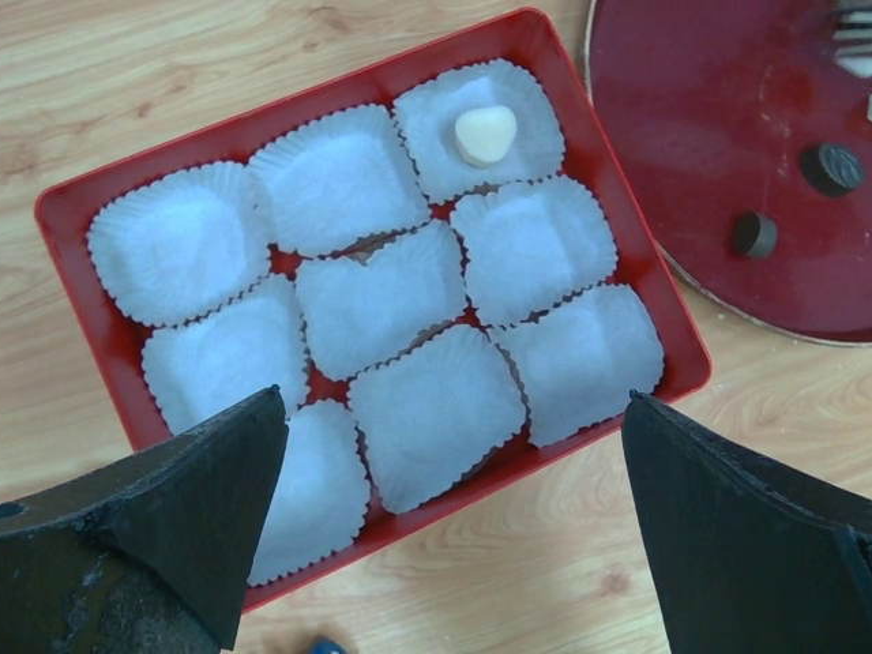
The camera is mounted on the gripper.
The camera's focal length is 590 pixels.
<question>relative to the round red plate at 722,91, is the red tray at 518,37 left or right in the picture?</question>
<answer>left</answer>
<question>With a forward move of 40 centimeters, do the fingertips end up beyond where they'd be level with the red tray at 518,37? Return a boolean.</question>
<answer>true</answer>
